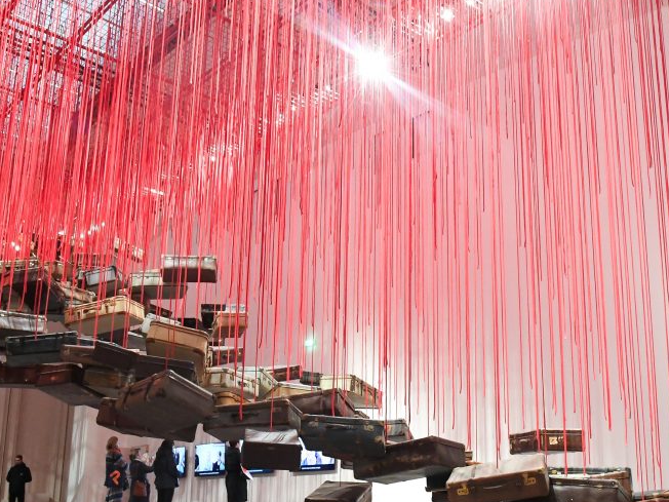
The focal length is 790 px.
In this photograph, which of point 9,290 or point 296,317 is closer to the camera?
point 9,290

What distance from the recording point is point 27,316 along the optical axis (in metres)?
6.11

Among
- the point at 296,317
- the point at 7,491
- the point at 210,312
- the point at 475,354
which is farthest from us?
the point at 7,491

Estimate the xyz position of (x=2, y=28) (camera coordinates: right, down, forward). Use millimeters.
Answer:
(-2160, -1450, 5036)

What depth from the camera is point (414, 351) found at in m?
9.09

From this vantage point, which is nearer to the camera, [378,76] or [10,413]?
[378,76]

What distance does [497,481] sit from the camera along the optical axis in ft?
13.8

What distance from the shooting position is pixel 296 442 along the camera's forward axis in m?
5.48

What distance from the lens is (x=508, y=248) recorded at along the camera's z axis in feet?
28.5

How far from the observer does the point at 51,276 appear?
22.0ft

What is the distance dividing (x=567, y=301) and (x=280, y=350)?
413 centimetres

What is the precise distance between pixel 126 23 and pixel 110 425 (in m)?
6.77

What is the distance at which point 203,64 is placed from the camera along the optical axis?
4.39 metres

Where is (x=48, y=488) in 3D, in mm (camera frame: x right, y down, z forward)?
(-5069, 4207, 13458)

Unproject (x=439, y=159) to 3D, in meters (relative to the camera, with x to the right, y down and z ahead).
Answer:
(1.14, -0.99, 8.79)

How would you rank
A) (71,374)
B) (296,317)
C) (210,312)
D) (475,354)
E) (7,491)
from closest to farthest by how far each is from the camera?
(71,374) < (210,312) < (475,354) < (296,317) < (7,491)

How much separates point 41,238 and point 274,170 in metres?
2.39

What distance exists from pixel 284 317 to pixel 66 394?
193 inches

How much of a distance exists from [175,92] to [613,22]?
471cm

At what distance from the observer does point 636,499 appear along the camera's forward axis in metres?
4.52

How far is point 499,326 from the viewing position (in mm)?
8718

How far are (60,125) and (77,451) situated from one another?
948 cm
